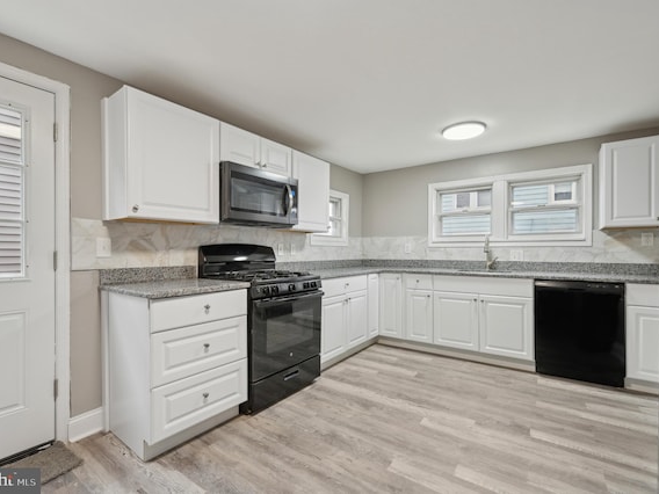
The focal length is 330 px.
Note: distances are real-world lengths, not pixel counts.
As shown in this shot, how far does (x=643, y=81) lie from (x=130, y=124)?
3381mm

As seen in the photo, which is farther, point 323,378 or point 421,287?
point 421,287

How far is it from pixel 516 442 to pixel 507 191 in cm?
274

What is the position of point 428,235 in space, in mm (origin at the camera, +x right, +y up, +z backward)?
(1301, 145, -4306)

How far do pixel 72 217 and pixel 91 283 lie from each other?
42 cm

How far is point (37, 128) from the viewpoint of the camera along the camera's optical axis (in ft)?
6.24

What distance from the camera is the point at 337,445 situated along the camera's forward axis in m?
1.96

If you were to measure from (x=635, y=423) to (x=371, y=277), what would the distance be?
8.02 feet

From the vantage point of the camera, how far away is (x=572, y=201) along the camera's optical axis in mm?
3536

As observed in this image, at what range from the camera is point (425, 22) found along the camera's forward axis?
5.56 feet

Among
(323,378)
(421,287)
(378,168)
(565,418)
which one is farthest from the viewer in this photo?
(378,168)

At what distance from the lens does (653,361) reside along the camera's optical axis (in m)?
2.63

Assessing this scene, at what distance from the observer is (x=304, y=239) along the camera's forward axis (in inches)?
150

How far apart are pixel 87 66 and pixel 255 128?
1.33m

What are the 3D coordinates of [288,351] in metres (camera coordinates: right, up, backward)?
(-0.32, -0.82, -2.59)

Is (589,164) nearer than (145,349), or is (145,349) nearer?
(145,349)

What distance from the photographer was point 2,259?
70.4 inches

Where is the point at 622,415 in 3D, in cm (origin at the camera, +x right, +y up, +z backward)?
(207, -119, -231)

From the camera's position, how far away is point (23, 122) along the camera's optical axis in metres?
1.86

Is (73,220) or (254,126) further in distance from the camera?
(254,126)

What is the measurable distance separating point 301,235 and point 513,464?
106 inches

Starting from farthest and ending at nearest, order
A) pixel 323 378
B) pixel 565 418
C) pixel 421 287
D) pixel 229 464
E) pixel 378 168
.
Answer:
pixel 378 168 > pixel 421 287 > pixel 323 378 > pixel 565 418 > pixel 229 464

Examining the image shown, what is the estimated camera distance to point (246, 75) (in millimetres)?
2229
